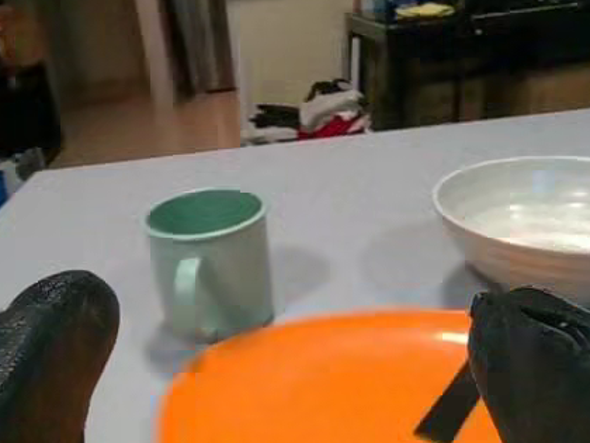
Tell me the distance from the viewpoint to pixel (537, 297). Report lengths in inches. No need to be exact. 4
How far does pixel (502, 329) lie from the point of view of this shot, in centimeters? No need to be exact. 9
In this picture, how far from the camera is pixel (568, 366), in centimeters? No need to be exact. 7
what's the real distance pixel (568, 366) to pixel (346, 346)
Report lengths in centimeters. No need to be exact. 27
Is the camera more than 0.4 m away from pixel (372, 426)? No
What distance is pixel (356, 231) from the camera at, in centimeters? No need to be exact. 50
